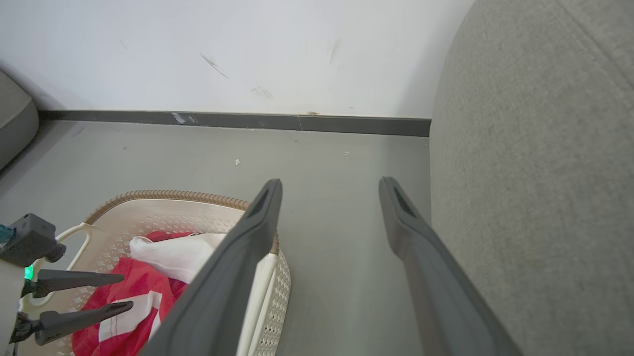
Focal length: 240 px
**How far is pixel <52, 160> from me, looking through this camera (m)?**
About 0.679 m

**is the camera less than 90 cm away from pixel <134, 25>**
Yep

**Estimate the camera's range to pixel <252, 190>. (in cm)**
About 49.1 cm

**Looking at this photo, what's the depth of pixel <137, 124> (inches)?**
About 27.8 in

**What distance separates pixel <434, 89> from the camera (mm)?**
About 400 mm

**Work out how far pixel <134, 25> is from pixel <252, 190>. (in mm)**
About 379 mm

